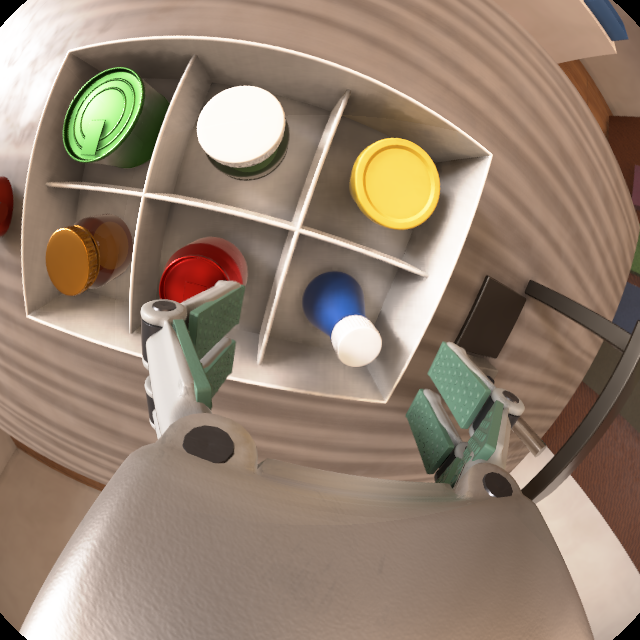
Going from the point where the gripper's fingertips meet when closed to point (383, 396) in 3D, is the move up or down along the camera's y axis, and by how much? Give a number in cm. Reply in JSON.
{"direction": "down", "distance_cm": 3.9}

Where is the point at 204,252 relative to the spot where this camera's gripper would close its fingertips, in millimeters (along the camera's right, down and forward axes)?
(-74, -60, 10)

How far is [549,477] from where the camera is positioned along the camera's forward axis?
114 millimetres

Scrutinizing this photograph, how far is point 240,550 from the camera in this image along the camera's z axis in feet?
0.065

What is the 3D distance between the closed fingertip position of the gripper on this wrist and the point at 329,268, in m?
0.103

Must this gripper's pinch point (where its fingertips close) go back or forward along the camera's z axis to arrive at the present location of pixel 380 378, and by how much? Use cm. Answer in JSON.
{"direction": "forward", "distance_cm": 7.9}

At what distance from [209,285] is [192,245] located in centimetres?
2.8

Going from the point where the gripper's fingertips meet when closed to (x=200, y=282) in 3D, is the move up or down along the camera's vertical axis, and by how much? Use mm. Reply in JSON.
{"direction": "up", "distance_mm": 43}

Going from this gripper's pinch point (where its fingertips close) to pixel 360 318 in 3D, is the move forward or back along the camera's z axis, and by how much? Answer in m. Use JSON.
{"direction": "forward", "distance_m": 0.028}

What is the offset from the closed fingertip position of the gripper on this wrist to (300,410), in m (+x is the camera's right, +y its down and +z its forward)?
(-0.028, 0.077, 0.146)

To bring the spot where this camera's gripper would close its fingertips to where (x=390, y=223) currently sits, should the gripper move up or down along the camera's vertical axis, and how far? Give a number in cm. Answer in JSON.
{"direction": "up", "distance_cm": 8.1}

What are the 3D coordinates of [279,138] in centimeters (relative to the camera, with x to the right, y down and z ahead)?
(-2.1, -9.5, 11.2)

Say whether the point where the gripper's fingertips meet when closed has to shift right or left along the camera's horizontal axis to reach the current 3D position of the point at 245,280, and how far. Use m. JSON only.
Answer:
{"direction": "left", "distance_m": 0.058}

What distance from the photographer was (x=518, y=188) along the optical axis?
0.203m

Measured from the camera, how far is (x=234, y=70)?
108mm

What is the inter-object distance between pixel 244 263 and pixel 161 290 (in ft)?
0.203

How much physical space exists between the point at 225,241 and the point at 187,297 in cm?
5.1

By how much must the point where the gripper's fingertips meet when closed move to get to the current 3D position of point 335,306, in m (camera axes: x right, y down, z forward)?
(0.003, -0.030, 0.047)

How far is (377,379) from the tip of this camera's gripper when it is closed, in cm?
9.6

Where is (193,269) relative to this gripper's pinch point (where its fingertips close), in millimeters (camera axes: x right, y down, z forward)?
(-80, -50, 9)
